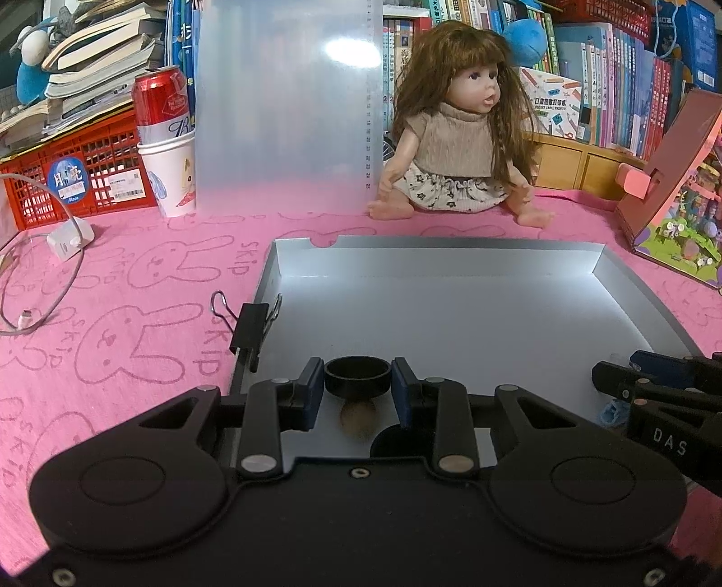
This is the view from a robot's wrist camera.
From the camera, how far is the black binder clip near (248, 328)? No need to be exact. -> 17 cm
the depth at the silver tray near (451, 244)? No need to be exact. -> 25 cm
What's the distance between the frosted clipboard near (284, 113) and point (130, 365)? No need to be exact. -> 30 cm
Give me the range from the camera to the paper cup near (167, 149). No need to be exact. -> 31 cm
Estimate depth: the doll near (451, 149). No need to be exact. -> 35 cm
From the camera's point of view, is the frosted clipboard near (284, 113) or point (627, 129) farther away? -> point (627, 129)
